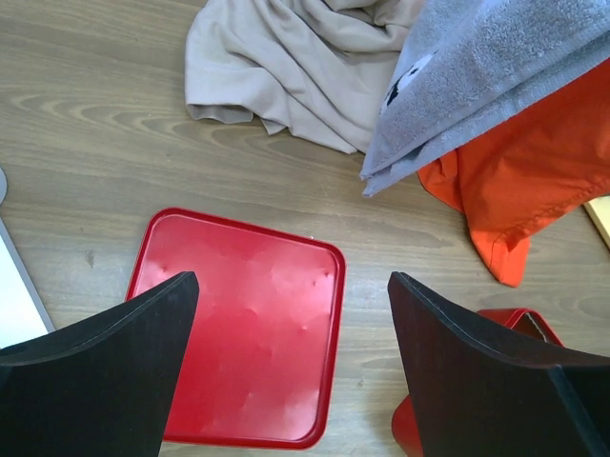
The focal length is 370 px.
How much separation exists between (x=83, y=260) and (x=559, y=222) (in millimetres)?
559

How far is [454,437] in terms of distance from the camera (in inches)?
3.43

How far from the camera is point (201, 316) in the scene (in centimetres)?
32.2

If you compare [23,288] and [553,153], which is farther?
[553,153]

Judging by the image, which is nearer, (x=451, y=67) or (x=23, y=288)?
(x=451, y=67)

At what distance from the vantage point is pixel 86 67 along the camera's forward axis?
0.34m

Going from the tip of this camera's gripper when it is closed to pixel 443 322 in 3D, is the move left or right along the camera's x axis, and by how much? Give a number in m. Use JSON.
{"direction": "right", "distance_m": 0.041}

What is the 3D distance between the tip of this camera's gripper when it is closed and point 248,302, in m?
0.20

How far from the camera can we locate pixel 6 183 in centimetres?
29.6

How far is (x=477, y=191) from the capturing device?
1.304 ft

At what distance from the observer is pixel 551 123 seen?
1.005 ft

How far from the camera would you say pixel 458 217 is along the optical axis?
44.0 centimetres

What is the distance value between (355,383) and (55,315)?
0.26 meters

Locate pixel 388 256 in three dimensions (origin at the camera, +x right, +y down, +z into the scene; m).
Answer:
(0.086, 0.025, 0.397)

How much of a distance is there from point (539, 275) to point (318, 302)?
300 mm

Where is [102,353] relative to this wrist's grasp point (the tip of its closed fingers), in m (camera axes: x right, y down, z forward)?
(-0.039, 0.008, -0.067)

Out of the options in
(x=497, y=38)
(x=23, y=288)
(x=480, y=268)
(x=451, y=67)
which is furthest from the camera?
(x=480, y=268)

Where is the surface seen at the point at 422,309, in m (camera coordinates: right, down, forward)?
(0.034, 0.023, 0.110)

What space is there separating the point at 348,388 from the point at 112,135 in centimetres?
31.8

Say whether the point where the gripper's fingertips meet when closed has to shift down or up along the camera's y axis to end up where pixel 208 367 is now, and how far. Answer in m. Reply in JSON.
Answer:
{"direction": "down", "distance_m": 0.095}

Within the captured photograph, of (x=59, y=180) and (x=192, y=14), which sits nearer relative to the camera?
(x=59, y=180)

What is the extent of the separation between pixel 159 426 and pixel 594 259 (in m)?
0.58

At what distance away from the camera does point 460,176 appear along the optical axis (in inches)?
16.51

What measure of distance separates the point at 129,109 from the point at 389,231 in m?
0.28

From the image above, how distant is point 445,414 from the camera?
0.09m

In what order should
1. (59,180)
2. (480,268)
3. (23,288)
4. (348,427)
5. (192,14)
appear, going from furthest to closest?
(480,268) → (192,14) → (348,427) → (59,180) → (23,288)

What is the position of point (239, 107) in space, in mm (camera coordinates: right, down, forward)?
(-65, -121, 357)
